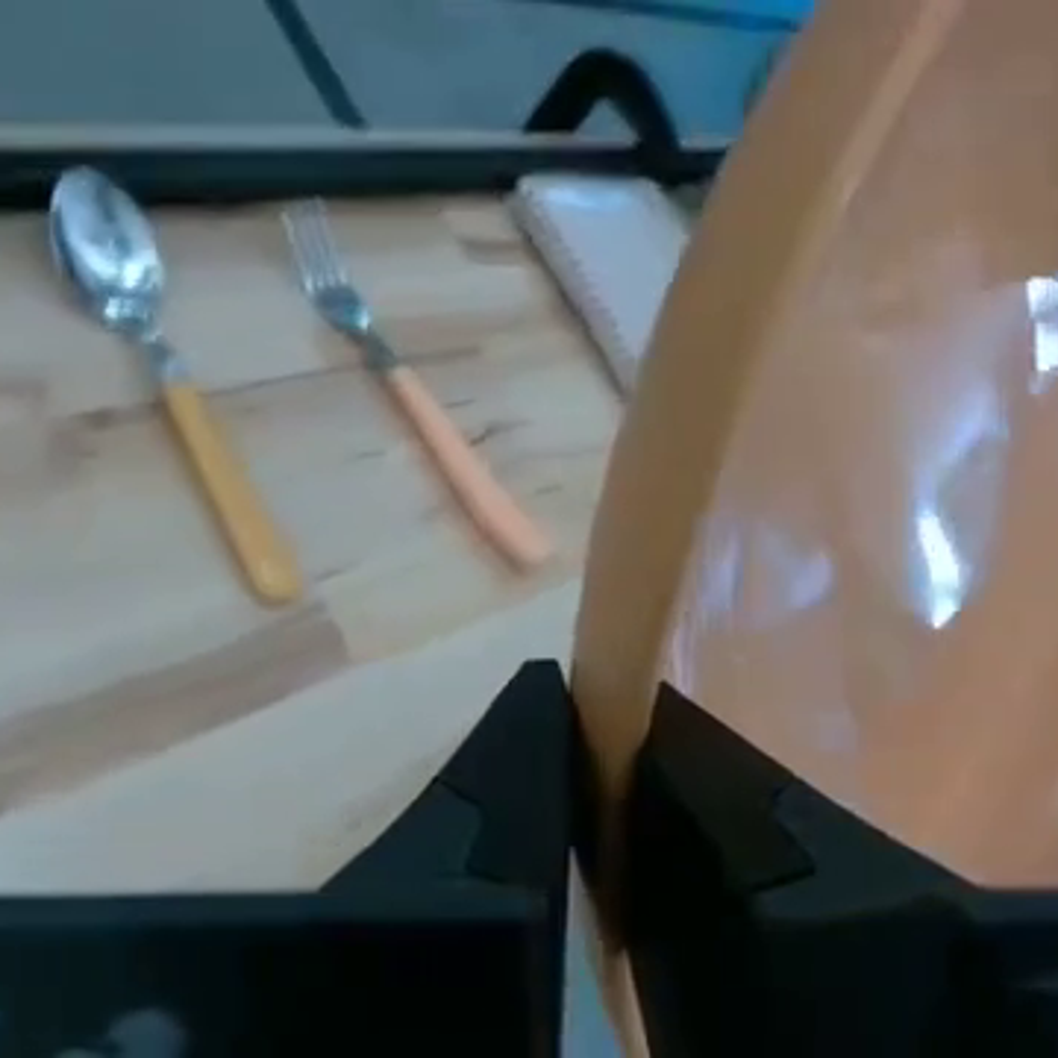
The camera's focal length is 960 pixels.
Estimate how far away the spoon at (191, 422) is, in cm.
39.5
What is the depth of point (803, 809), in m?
0.069
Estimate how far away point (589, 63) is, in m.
0.644
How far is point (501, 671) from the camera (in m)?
0.406
